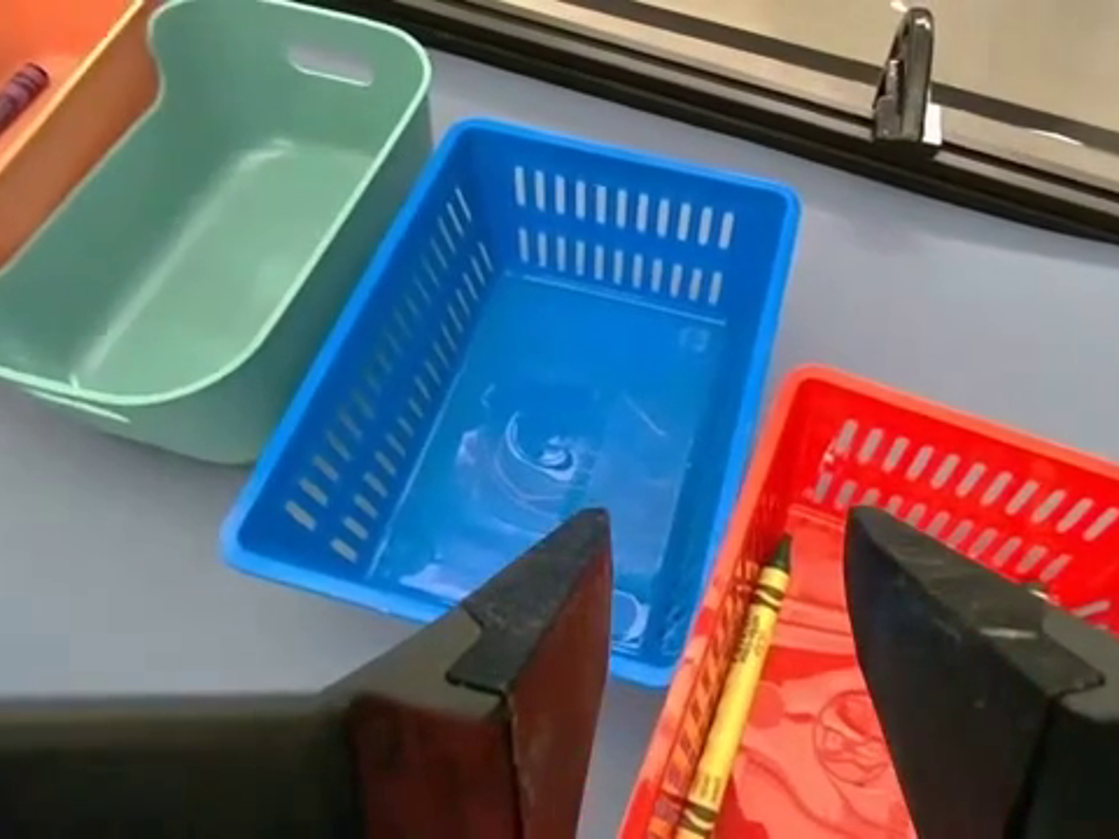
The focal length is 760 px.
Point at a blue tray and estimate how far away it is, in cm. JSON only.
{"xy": [542, 399], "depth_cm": 25.5}
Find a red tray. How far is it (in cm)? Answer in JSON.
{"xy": [817, 718], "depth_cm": 21.0}
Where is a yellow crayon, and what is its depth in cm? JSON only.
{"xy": [735, 686], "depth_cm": 20.5}
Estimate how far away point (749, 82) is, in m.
0.316
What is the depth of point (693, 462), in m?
0.243
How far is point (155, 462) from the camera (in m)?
0.241
